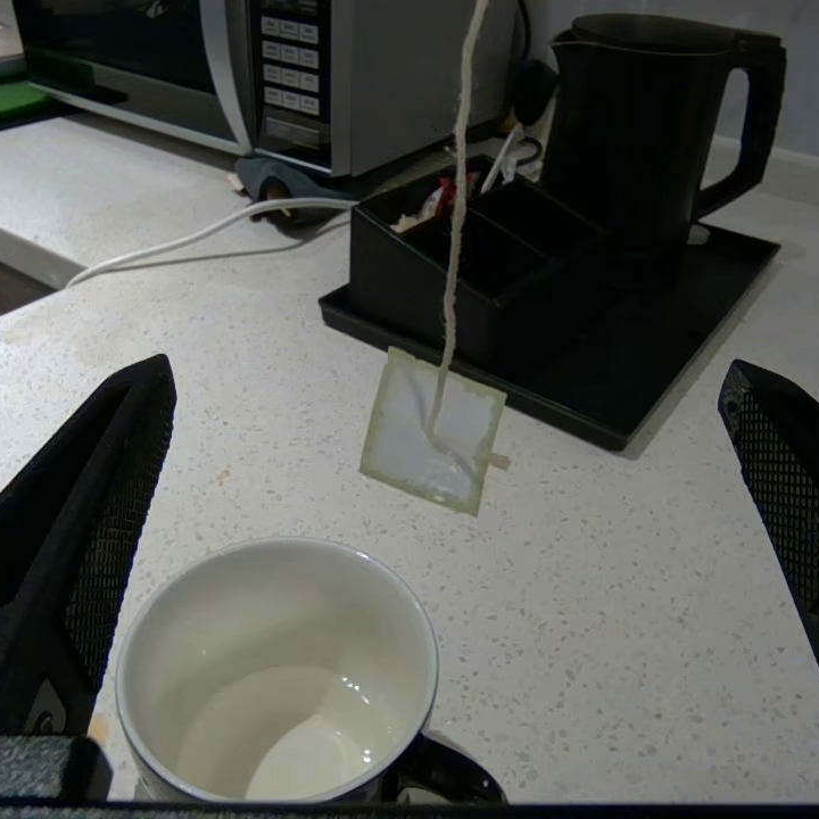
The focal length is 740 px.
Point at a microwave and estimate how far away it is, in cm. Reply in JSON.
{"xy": [299, 81], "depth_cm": 65.7}
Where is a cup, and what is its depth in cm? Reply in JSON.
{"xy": [279, 655], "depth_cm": 26.8}
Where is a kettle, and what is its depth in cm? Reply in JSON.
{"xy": [647, 64], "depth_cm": 50.3}
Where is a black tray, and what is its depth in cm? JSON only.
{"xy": [587, 385], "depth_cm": 47.7}
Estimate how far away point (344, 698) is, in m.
0.273
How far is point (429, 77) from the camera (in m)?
0.765
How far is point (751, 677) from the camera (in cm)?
32.4
